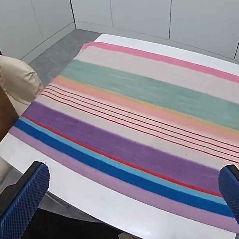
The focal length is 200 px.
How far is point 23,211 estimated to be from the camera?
8.1 centimetres

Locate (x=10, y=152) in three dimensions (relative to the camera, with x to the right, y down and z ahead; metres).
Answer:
(-0.255, 0.080, 0.423)

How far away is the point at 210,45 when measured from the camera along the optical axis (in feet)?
3.82

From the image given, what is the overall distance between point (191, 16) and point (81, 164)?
1.12 meters

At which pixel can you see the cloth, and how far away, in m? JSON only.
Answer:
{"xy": [148, 116], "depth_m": 0.452}

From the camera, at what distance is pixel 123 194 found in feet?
1.15

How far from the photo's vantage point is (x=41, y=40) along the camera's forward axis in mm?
1446

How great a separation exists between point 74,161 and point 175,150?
20.2 cm

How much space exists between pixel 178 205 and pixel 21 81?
19.78 inches

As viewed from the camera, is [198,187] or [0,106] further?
[0,106]

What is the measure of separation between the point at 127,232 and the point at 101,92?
1.092 ft

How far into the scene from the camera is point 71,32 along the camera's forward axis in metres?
1.67

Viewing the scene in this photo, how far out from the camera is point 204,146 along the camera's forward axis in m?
0.39

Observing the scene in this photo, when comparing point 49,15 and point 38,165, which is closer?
point 38,165

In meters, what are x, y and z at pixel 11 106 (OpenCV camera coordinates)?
(-0.275, -0.028, 0.465)

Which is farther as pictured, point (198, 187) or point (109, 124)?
point (109, 124)

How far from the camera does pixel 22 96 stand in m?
0.57

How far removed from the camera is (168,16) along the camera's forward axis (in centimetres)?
117.0
